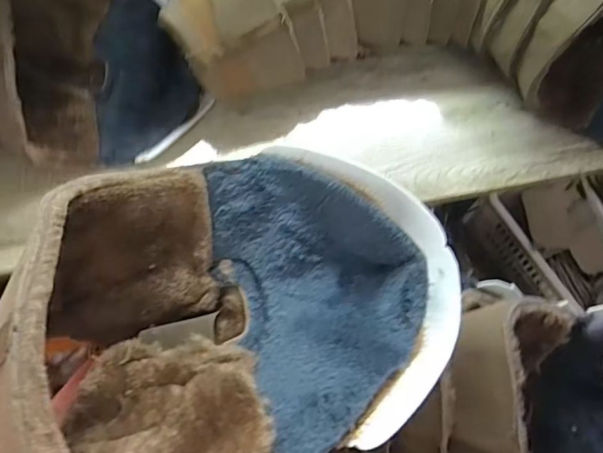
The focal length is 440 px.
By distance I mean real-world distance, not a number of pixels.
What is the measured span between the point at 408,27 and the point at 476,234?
598 millimetres

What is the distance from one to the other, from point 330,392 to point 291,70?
1.184 feet

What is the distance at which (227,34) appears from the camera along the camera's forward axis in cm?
42.8

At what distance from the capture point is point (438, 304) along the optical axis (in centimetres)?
27.3

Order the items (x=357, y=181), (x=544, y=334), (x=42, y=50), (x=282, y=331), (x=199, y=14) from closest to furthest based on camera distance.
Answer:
(x=282, y=331) → (x=357, y=181) → (x=544, y=334) → (x=199, y=14) → (x=42, y=50)

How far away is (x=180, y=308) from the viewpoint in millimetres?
285

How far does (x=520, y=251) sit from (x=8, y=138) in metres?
0.846

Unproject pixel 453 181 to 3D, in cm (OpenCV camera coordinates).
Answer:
(17.2, -5.3, 49.2)

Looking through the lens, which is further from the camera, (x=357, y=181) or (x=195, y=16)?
(x=195, y=16)

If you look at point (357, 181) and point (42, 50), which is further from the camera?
point (42, 50)

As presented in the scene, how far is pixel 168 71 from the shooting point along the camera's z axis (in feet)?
1.638

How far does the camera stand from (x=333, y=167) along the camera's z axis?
28.0 cm

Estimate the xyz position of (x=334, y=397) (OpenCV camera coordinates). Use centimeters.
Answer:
(1.7, 8.4, 22.6)

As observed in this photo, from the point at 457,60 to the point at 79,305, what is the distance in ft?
1.668

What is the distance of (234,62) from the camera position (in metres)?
0.449

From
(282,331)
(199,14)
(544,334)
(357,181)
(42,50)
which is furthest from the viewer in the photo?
(42,50)

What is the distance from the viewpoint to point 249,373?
0.246 m

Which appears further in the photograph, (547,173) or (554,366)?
(547,173)

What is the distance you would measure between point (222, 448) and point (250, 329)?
6.7 cm

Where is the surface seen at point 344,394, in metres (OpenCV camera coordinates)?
(0.022, 0.082, 0.226)

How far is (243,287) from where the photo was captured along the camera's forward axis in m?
0.274

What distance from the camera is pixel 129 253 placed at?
28.2 cm

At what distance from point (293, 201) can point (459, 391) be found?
0.545ft
